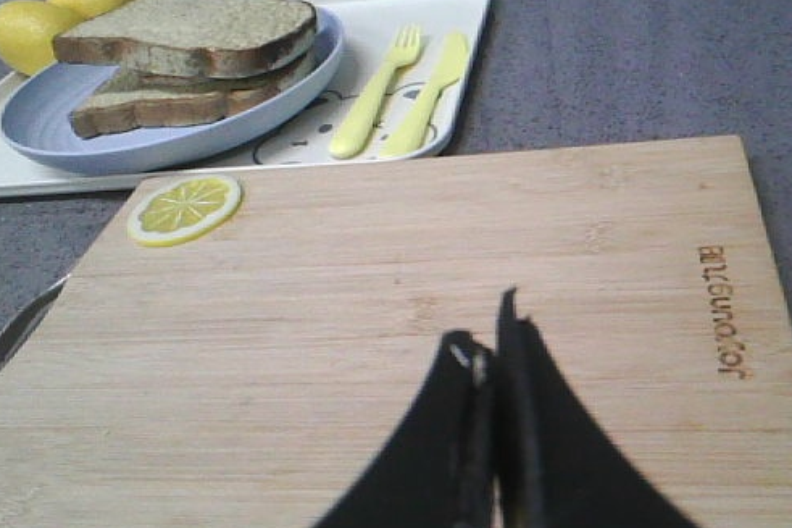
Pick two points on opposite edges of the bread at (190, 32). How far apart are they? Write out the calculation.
True span ~ 15.0 cm
Endpoints: (75, 26), (314, 40)
Span in the image = sqrt((314 - 75)**2 + (40 - 26)**2) = 239 px
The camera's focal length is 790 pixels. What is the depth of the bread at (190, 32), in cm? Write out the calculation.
Distance = focal length * true span / span in the image = 790 * 15.0 / 239 = 49.6 cm
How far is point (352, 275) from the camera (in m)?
0.358
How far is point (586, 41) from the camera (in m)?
0.553
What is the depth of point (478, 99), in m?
0.508
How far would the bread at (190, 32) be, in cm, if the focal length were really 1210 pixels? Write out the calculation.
Distance = focal length * true span / span in the image = 1210 * 15.0 / 239 = 75.9 cm
